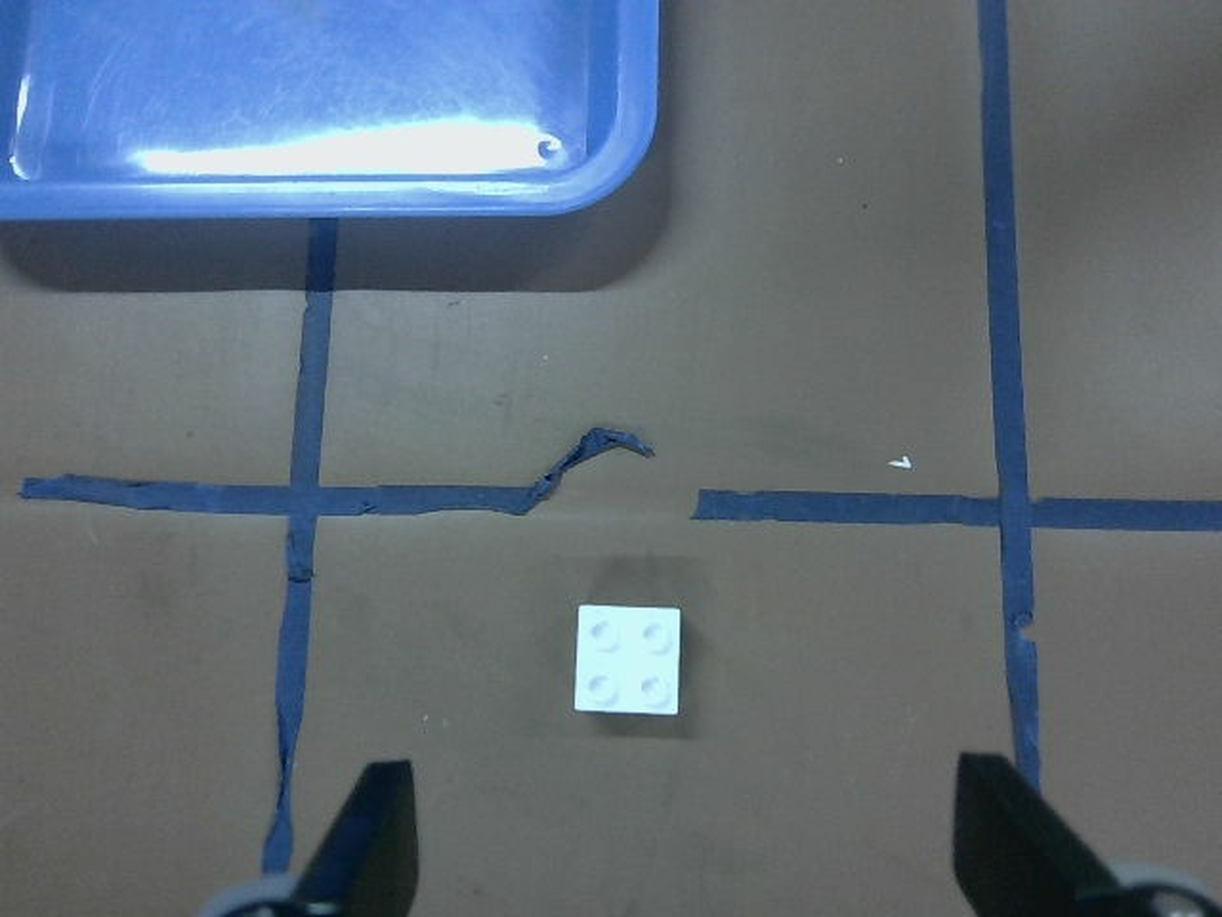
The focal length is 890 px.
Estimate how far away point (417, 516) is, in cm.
30.2
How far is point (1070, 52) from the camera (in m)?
0.315
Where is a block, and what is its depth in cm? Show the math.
Location: (625, 640)
Edge pixels: (627, 606), (627, 711)
Span in pixels = 711 - 606 = 105 px
Physical span ~ 3.2 cm
Distance from the camera = focal length * physical span / span in pixels = 890 * 3.2 / 105 = 27.1 cm
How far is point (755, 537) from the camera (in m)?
0.295
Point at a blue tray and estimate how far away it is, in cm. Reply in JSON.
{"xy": [142, 106], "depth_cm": 32.9}
